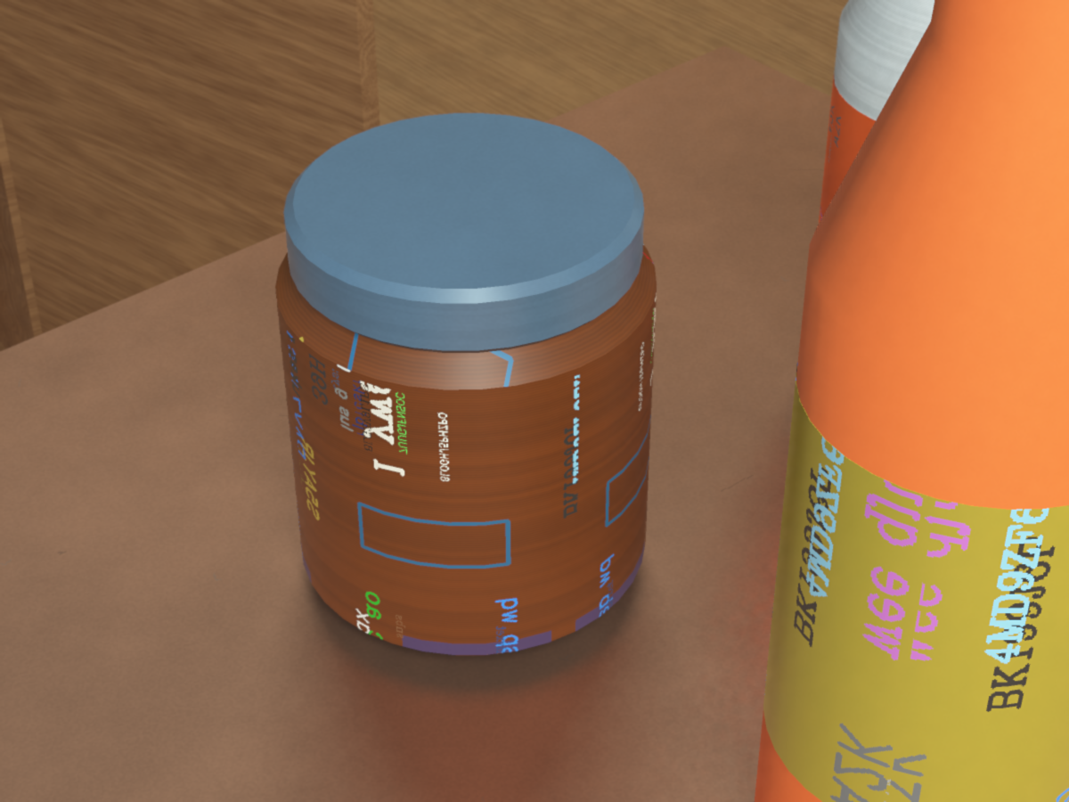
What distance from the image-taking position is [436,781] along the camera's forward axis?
393 mm

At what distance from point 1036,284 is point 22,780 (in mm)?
236

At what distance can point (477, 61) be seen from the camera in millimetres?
2622

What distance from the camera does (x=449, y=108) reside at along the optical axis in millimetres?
2516

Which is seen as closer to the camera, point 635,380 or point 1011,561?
point 1011,561

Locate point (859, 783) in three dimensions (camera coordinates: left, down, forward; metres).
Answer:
(-0.056, 0.066, 0.328)

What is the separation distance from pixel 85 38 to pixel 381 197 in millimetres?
922

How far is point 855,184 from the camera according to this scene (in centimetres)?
28.5

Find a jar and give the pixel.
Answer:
(469,380)

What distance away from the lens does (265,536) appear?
0.455m

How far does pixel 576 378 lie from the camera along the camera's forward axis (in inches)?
14.90

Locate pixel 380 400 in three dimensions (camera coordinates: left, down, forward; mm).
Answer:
(30, 0, 377)

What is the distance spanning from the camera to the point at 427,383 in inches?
14.65

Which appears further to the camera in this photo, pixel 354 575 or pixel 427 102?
pixel 427 102

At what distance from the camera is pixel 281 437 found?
48.6cm

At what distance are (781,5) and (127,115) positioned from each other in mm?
1667

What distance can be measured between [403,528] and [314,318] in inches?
1.87

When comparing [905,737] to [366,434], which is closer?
[905,737]
